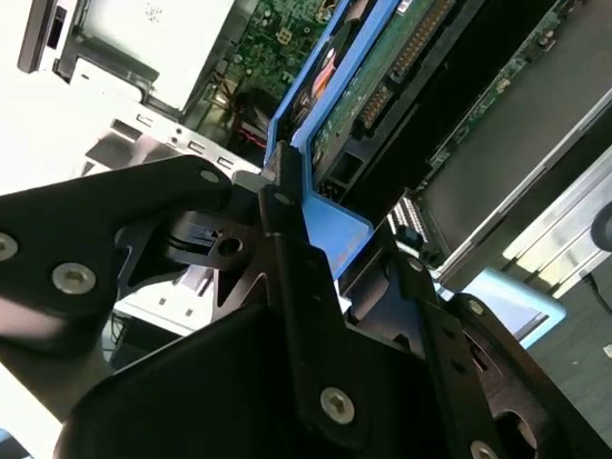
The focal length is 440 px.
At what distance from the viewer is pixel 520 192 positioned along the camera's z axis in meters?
0.321

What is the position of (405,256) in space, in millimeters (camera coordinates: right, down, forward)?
(30, 8, 135)

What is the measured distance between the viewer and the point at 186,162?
110 mm

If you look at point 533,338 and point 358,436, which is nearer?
point 358,436

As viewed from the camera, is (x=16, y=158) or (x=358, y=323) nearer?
(x=358, y=323)

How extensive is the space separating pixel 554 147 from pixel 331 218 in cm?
26.7

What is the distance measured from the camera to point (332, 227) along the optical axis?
13.5cm

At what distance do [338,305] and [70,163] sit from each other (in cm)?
49.2

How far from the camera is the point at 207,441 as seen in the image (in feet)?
0.198

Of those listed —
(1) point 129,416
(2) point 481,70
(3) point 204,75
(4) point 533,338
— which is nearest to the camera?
(1) point 129,416

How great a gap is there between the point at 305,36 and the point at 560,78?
0.220 m

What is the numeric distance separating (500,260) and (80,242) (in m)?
0.568

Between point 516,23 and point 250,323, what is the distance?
0.100 meters

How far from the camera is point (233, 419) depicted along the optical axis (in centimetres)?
6.5

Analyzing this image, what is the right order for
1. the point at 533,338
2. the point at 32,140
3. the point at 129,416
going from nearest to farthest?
1. the point at 129,416
2. the point at 32,140
3. the point at 533,338

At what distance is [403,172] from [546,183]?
0.229 meters

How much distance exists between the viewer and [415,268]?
0.131m

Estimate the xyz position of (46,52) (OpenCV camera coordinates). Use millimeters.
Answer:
(-162, -111, 266)

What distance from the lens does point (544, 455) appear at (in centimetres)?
9.3

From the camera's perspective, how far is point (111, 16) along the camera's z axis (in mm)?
264

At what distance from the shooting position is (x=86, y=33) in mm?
267

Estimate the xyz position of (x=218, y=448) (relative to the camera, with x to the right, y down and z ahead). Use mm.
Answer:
(-12, 30, 60)

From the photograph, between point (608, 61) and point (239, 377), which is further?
point (608, 61)
